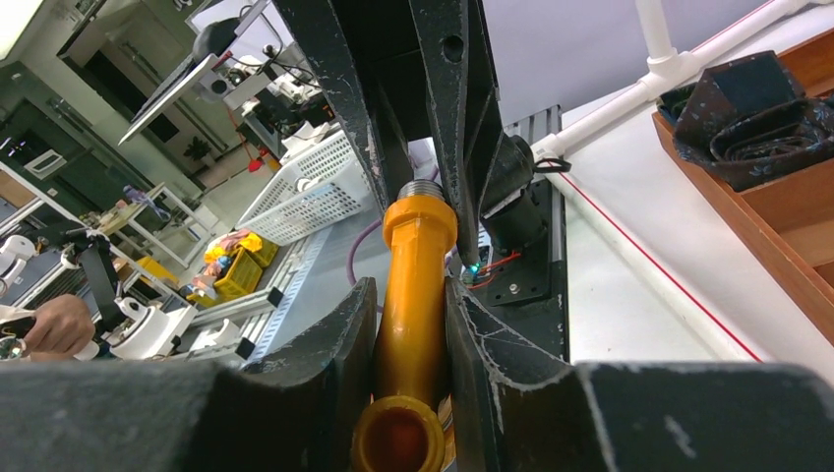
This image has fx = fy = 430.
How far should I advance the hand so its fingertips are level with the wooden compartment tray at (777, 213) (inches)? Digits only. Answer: 5.7
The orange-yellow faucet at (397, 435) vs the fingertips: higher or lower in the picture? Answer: lower
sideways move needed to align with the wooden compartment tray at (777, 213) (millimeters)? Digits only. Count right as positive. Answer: +289
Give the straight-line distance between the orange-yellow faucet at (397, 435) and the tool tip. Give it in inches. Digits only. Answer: 2.3
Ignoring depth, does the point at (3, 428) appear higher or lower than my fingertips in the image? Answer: lower
